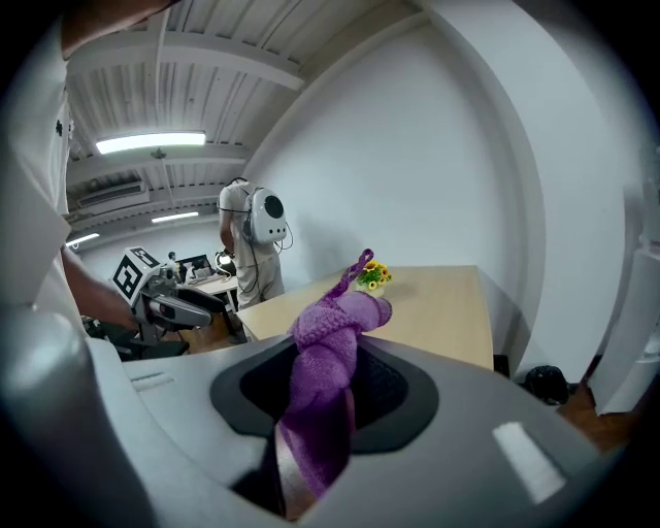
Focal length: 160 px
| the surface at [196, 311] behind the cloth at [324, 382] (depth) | 10.4 cm |
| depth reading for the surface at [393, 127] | 79.2 cm |
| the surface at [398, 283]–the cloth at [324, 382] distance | 76.2 cm |
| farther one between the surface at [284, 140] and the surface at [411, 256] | the surface at [284, 140] |
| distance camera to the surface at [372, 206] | 106.7 cm |
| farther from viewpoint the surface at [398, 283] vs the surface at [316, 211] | the surface at [316, 211] |
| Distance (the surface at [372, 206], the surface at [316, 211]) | 60.3 cm |
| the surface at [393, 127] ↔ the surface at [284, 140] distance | 130.5 cm |
